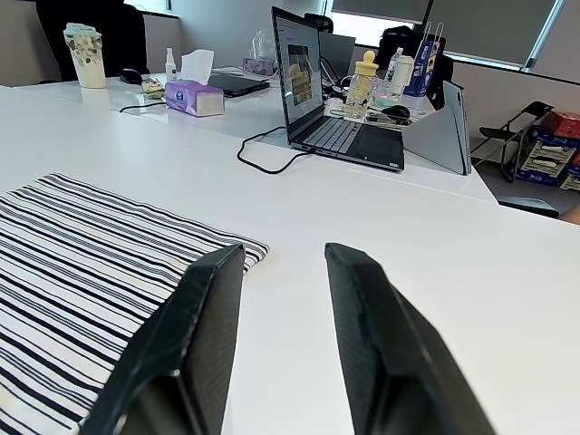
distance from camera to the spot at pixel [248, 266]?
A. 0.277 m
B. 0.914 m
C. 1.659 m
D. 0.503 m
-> A. 0.277 m
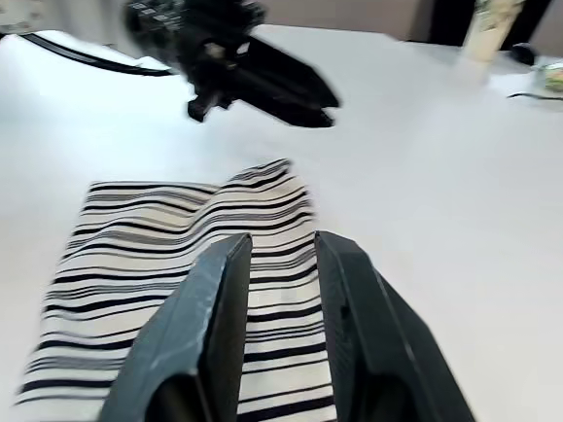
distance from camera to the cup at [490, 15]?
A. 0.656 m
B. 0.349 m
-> A. 0.656 m
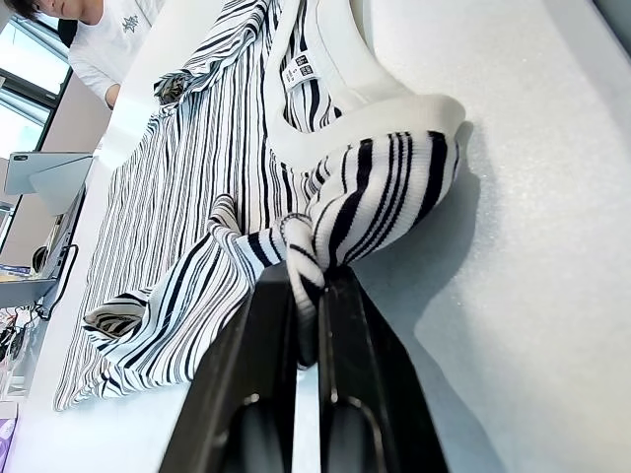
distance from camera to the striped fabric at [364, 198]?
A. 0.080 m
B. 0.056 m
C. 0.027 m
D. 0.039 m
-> A. 0.080 m
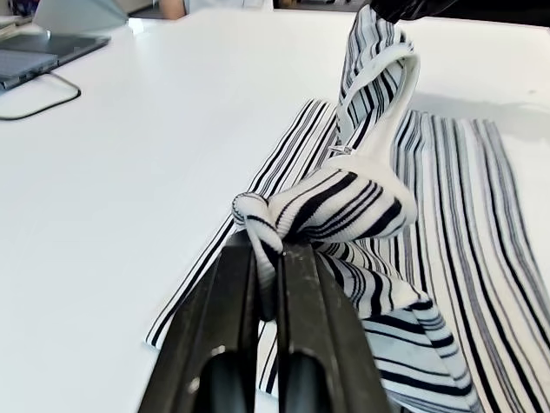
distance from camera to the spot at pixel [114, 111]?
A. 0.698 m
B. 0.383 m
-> B. 0.383 m
